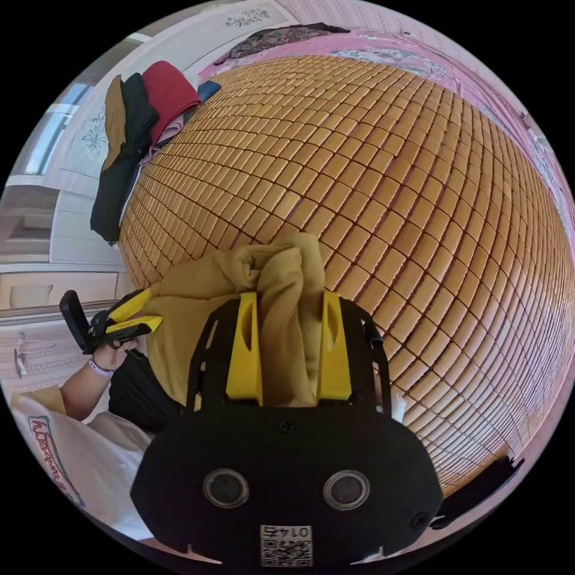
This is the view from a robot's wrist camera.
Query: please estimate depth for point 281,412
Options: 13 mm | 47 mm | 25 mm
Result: 47 mm
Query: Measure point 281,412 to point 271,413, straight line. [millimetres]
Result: 4 mm.
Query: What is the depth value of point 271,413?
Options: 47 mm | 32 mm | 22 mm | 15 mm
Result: 47 mm
